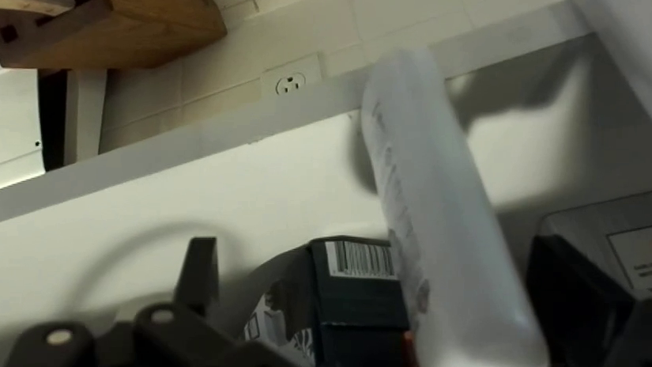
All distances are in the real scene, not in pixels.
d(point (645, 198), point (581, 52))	10.5 cm.
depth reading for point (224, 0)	71.1 cm.
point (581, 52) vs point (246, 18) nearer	Point (581, 52).
